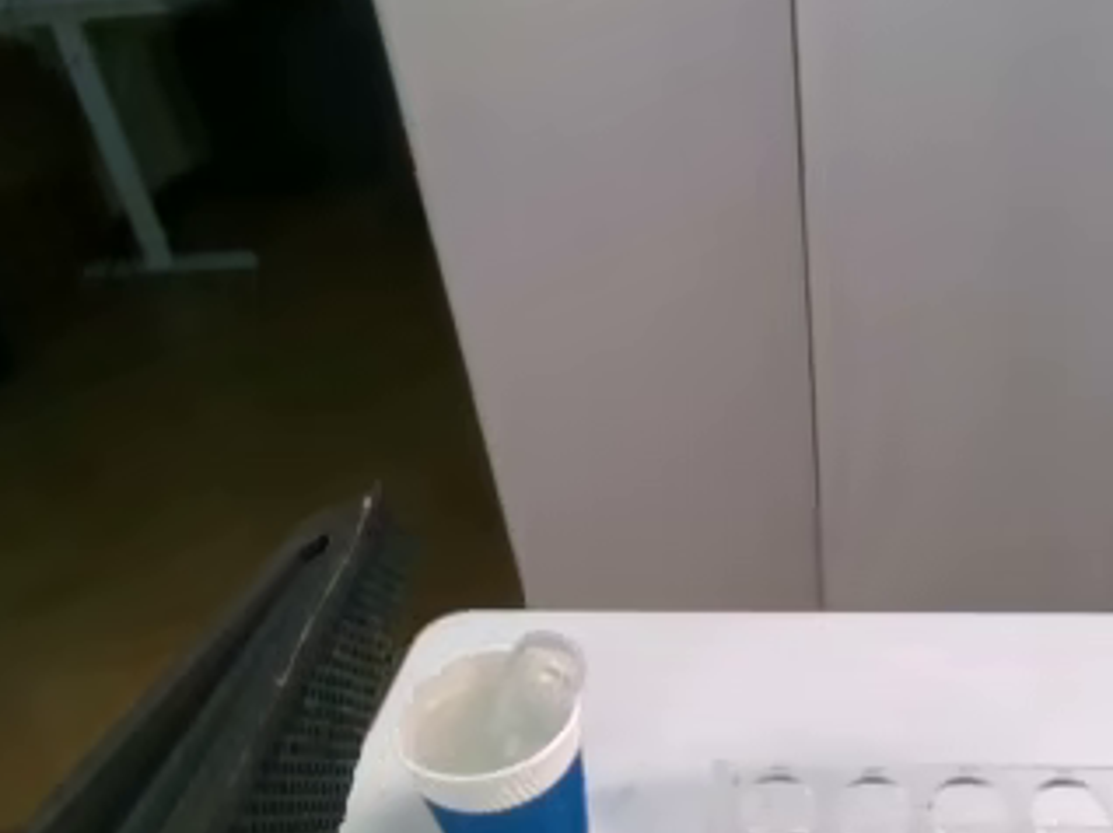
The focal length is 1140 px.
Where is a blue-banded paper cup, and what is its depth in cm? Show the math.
Pixel: (488, 733)
Edge pixels: (408, 769), (583, 765)
Span in pixels = √((583 − 408)² + (769 − 765)²) = 175 px
Real span ≈ 6.9 cm
Distance = focal length × real span / span in pixels = 1140 × 6.9 / 175 = 44.9 cm
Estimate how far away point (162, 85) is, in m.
3.36
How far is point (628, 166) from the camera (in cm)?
110.8
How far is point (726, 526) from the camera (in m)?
1.41
